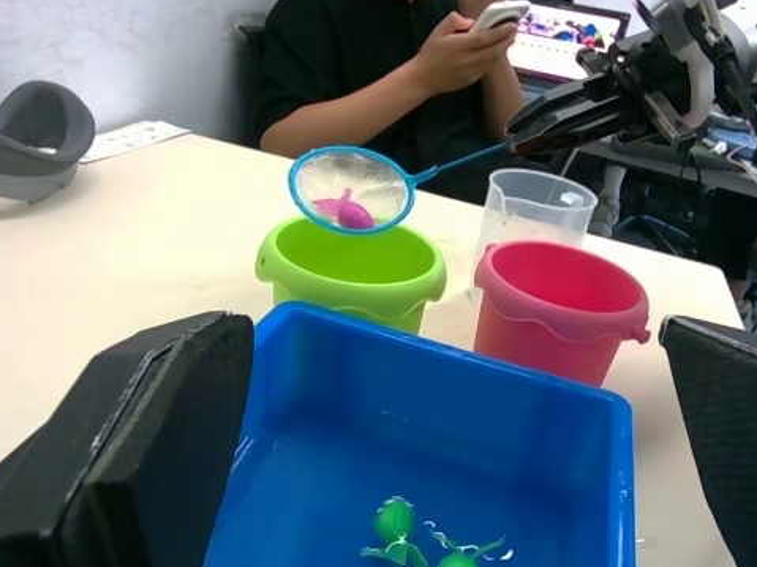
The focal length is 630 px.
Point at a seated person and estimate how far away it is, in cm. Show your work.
Location: (394, 40)
Endpoints: (261, 47), (509, 47)
Span in pixels = 509 - 261 = 248 px
Real span ~ 35.7 cm
Distance from the camera = focal length * real span / span in pixels = 630 * 35.7 / 248 = 90.7 cm
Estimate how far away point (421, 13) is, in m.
0.964
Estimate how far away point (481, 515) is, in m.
0.319
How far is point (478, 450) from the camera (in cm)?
33.2
